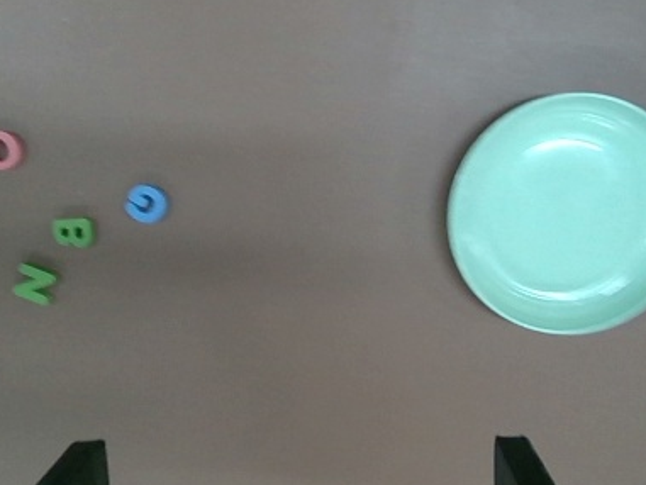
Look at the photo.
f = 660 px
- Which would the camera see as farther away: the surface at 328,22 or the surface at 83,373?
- the surface at 83,373
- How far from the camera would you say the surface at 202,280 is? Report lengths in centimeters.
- 57.0 cm
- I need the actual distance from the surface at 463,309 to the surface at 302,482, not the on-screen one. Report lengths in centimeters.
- 21.8 cm
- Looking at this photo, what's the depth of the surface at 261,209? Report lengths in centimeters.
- 55.3 cm
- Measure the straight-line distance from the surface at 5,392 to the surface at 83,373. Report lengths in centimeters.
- 7.5 cm
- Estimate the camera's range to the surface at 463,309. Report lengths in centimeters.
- 56.5 cm
